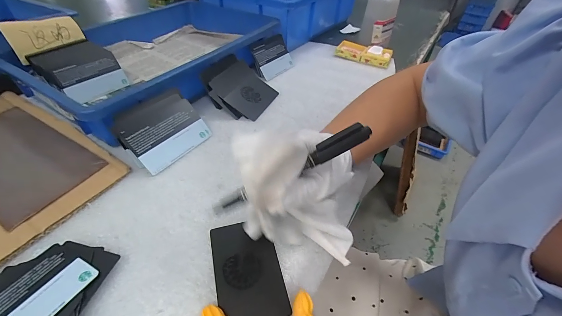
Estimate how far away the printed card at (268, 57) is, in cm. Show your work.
Edges: (262, 38), (277, 75)
Actual size ≈ 7.3 cm
Size in pixels = √((277 - 262)² + (75 - 38)²) = 40 px
Focal length ≈ 260 px
Depth = focal length × actual size / size in pixels = 260 × 7.3 / 40 = 47.5 cm
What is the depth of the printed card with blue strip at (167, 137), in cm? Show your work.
Edges: (125, 151), (191, 105)
Actual size ≈ 9.6 cm
Size in pixels = √((191 - 125)² + (151 - 105)²) = 80 px
Depth = focal length × actual size / size in pixels = 260 × 9.6 / 80 = 31.2 cm
